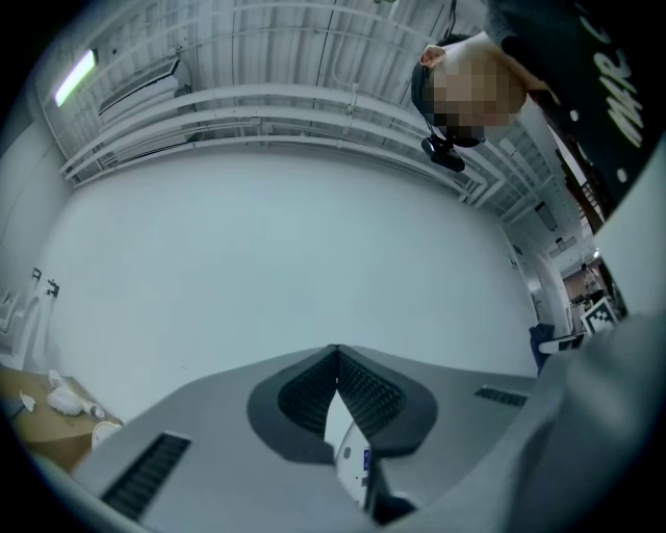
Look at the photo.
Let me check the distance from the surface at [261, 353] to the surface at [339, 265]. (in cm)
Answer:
44.9 cm
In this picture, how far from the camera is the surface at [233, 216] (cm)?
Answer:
67.8 cm
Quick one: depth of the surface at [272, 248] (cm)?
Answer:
64.3 cm
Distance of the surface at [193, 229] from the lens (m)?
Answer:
0.601 m
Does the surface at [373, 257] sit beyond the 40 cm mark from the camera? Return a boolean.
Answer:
True
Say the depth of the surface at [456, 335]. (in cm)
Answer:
61.1 cm
